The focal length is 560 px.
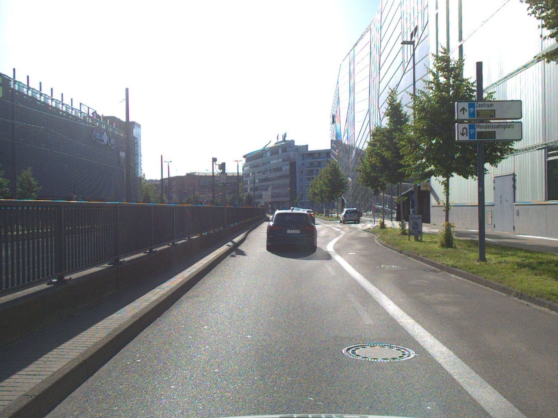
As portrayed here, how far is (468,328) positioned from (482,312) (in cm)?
143

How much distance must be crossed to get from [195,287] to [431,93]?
523 inches

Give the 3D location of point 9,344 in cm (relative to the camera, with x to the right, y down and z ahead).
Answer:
(-264, 127, 560)

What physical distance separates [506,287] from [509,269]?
7.64ft

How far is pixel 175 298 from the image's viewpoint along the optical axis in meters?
9.23

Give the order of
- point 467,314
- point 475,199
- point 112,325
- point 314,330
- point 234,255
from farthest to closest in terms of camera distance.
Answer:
point 475,199
point 234,255
point 467,314
point 314,330
point 112,325

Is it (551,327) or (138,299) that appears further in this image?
(138,299)

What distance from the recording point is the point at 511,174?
2710 cm

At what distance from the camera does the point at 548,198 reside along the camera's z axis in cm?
2334

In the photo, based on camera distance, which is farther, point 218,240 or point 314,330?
point 218,240

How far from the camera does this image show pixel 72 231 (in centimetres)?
768

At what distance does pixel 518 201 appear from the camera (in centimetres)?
2633

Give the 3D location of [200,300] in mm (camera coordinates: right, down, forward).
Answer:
(-1311, 1460, 9501)

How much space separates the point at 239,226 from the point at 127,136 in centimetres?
1287

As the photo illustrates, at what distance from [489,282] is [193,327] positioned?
22.8 feet

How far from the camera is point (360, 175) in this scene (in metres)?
39.8

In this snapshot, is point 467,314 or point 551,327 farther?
point 467,314

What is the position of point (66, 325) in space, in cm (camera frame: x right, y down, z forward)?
(-247, 129, 664)

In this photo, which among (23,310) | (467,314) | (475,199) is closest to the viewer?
(23,310)

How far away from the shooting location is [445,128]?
1927 centimetres

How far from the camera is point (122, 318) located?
23.2 feet

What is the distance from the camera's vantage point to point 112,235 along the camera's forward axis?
9494mm

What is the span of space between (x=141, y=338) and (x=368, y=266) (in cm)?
932
